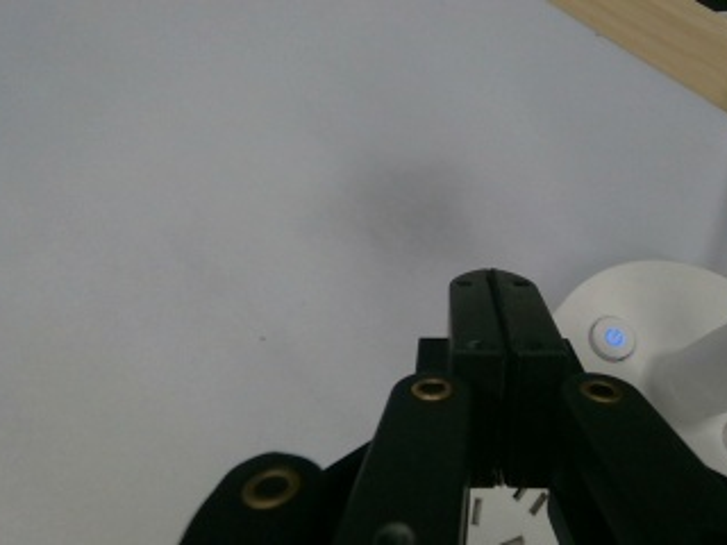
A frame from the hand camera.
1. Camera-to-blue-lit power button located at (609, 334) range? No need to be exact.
In camera coordinates, the blue-lit power button located at (609, 334) has a depth of 18 cm.
